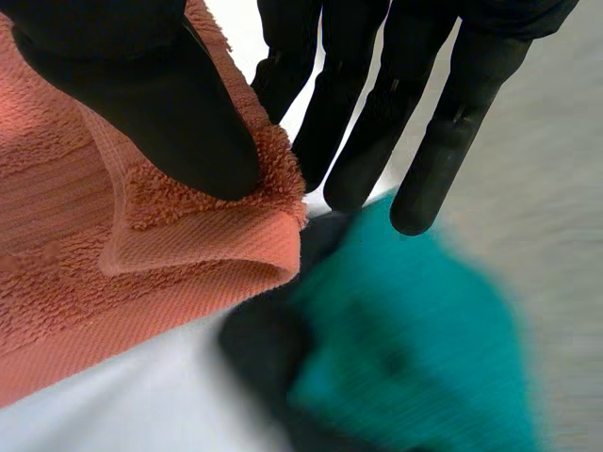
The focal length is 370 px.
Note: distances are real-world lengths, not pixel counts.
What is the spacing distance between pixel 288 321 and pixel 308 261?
0.144 feet

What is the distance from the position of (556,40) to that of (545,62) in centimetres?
2.7

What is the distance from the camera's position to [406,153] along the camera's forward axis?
625 mm

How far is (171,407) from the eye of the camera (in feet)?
0.757

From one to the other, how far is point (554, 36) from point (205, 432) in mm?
593

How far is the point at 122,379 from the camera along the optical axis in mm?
216

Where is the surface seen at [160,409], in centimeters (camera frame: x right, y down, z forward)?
(-8.4, 11.4, 22.6)

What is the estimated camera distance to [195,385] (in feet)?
0.812

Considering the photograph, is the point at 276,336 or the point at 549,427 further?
the point at 549,427

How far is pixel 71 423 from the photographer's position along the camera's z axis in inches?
7.51

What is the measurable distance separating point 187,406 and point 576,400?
2.336 ft

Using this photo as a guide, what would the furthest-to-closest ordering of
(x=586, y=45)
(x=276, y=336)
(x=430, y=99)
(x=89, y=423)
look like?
(x=430, y=99) > (x=586, y=45) > (x=276, y=336) > (x=89, y=423)

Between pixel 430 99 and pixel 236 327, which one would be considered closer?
pixel 236 327

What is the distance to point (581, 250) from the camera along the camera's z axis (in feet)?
1.810

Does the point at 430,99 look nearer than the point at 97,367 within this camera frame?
No

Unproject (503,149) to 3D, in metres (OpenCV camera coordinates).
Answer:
(0.308, -0.110, 0.552)

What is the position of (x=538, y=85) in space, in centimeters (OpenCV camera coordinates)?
(32.9, -18.9, 50.3)

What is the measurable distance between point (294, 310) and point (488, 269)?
49.9 centimetres

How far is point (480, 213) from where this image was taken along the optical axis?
60.4cm

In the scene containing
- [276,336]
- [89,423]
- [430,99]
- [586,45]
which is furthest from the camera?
[430,99]

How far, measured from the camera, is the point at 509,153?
1.806ft

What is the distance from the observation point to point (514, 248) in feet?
1.961

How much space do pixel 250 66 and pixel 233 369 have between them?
32.9 cm
